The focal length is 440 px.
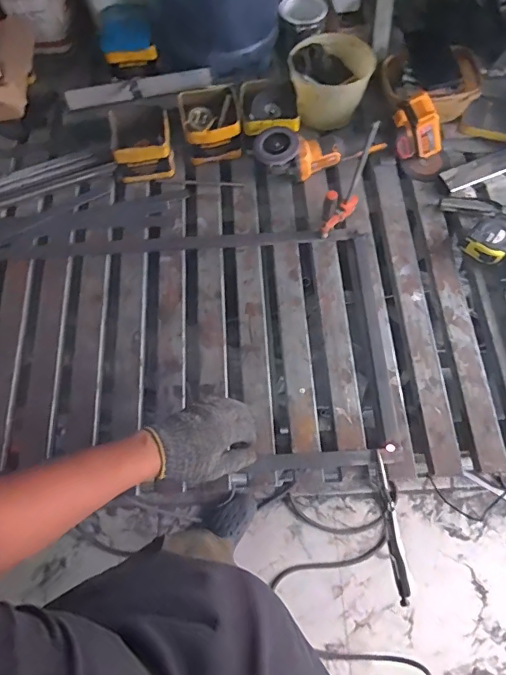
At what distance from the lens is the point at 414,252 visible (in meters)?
0.857

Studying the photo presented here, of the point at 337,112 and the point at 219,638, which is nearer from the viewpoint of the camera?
the point at 219,638

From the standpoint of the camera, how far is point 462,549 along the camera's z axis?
1.413 m

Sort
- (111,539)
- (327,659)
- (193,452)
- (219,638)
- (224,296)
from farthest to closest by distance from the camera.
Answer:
1. (111,539)
2. (327,659)
3. (224,296)
4. (193,452)
5. (219,638)

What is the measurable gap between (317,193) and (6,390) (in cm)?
70.8

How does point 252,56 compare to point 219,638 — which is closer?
point 219,638

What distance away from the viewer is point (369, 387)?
0.758m

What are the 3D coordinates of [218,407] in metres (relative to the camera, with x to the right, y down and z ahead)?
(-0.050, 0.100, 0.622)

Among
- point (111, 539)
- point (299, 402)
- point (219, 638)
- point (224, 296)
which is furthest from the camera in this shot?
point (111, 539)

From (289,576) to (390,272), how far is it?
3.446ft

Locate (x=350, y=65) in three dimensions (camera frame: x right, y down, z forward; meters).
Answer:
(0.205, -0.572, 0.918)

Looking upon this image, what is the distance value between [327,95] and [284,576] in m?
1.346

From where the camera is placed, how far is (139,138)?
895 mm

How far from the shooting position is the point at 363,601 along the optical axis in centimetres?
136.2

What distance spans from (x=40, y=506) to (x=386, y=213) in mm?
784

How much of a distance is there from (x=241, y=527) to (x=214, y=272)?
0.935 metres

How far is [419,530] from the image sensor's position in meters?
1.443

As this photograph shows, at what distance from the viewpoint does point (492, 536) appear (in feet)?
4.654

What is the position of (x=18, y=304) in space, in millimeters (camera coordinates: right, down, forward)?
(-447, -62, 832)

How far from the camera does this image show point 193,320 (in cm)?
81.8

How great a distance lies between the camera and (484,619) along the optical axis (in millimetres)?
1342

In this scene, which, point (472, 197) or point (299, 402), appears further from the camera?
point (472, 197)

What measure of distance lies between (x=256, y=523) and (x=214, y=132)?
117.3 cm
